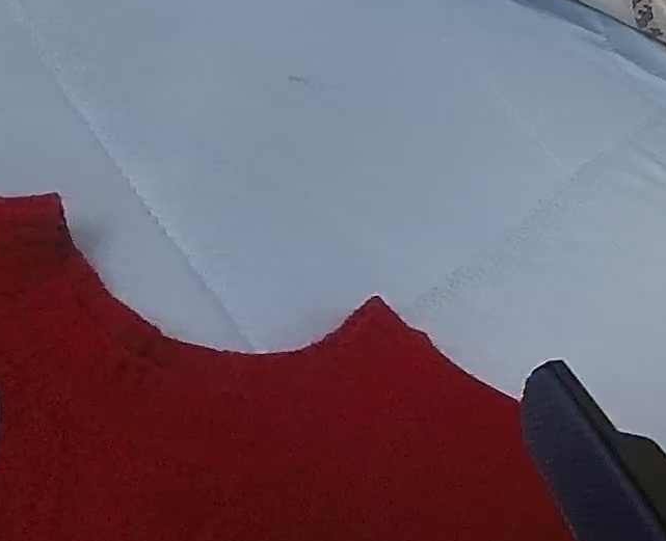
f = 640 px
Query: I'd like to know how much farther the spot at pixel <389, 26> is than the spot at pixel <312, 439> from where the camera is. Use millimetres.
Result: 167
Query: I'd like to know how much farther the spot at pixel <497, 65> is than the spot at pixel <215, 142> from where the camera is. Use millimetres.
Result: 151
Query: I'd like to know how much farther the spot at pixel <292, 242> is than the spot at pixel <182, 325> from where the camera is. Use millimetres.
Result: 43
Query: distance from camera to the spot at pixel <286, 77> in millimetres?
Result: 327
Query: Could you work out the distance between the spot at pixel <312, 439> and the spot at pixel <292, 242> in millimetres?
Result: 90
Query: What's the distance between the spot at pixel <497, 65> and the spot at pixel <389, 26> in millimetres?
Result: 92
